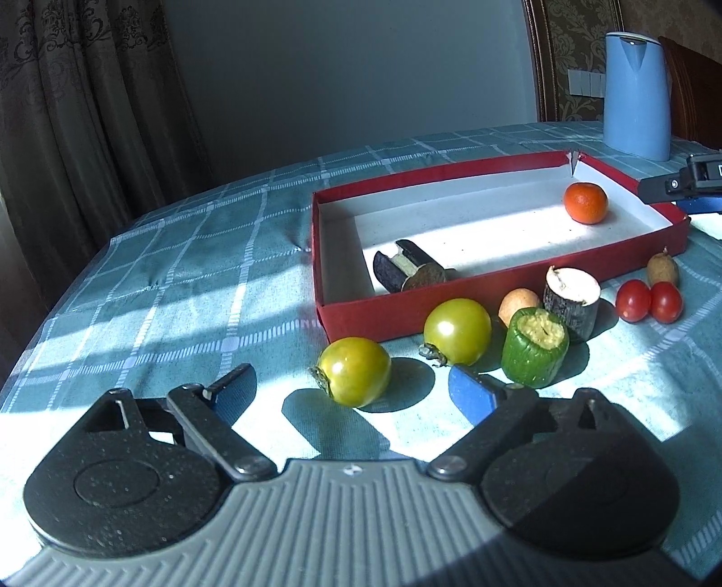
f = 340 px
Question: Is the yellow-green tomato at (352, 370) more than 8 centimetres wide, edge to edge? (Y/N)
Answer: N

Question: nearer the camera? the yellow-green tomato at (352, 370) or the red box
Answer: The yellow-green tomato

